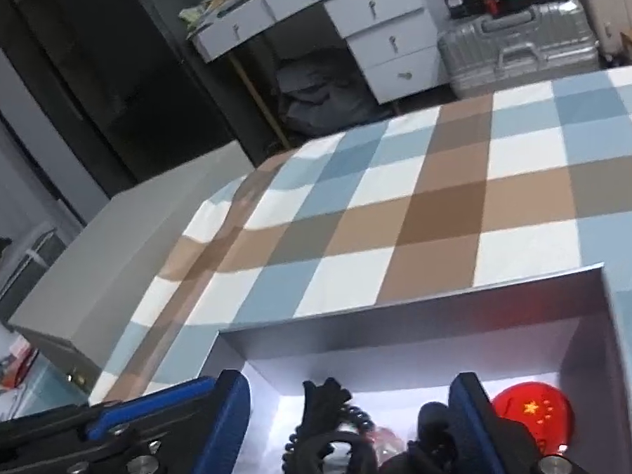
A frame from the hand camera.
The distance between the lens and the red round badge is 15.6 cm.
